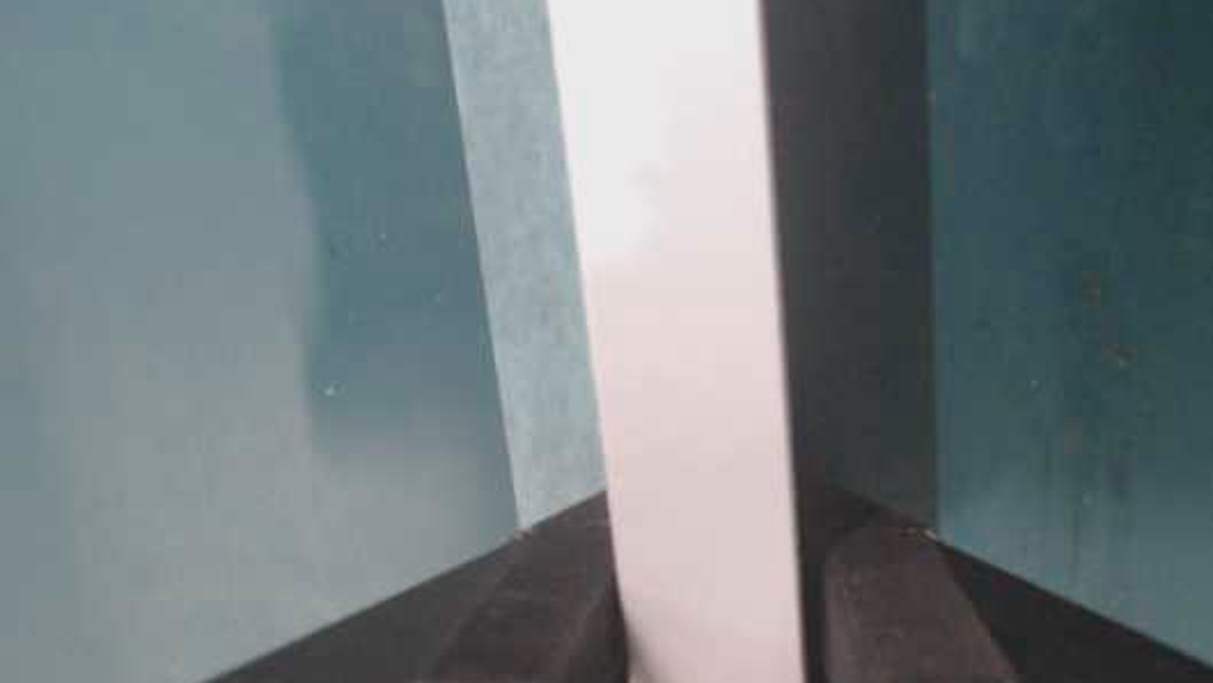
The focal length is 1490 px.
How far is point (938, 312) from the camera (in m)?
0.161
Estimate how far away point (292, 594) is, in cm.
17.8
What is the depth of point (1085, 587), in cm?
17.4
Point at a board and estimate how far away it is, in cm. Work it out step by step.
Position in the image: (679, 278)
Endpoints: (598, 409), (787, 396)
Size in the image = sqrt((787 - 598)**2 + (409 - 396)**2) = 189 px
Physical size ~ 1.5 cm
Depth = focal length * physical size / size in the image = 1490 * 1.5 / 189 = 11.8 cm
